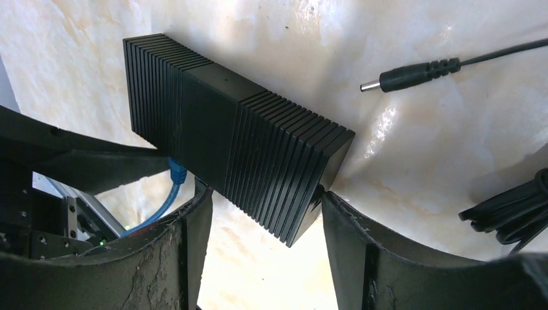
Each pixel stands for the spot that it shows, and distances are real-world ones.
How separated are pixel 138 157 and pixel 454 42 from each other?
0.627ft

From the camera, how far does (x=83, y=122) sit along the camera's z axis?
318 millimetres

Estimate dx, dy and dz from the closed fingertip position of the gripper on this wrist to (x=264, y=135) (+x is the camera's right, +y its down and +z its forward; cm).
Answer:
(0.0, -3.0, -2.1)

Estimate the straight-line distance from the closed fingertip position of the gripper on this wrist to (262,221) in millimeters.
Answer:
15

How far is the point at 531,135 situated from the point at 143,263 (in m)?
0.128

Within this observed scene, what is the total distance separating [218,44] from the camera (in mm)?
157

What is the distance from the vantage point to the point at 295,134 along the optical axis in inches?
4.75

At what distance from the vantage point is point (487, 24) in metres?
0.089

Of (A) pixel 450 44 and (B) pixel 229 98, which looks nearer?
(A) pixel 450 44

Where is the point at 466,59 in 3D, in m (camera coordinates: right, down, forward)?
(0.067, -0.034, 0.096)

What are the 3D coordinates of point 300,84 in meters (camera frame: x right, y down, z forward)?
(0.013, -0.036, 0.138)

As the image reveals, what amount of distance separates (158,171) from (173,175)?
0.019 meters

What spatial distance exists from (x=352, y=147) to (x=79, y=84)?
0.289m

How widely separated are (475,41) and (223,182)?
12.8 cm

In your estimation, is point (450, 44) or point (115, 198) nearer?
point (450, 44)

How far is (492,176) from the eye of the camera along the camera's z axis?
106 mm

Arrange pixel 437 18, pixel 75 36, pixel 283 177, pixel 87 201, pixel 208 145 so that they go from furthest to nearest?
1. pixel 87 201
2. pixel 75 36
3. pixel 208 145
4. pixel 283 177
5. pixel 437 18

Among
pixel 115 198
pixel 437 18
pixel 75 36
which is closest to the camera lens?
pixel 437 18

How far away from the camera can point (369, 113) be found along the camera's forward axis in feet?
0.407

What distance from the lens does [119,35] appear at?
0.683 feet

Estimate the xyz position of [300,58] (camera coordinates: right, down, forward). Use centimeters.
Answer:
(1.3, -4.7, 13.2)

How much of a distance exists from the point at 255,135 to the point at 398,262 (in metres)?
0.086

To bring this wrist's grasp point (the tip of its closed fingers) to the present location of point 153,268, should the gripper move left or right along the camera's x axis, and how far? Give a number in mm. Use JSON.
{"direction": "left", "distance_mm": 28}

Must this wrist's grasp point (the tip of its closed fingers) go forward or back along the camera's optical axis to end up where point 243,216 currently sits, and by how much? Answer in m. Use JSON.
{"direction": "forward", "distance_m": 0.063}

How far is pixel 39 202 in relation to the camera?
0.192 meters

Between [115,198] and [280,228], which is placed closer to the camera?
[280,228]

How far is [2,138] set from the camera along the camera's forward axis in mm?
146
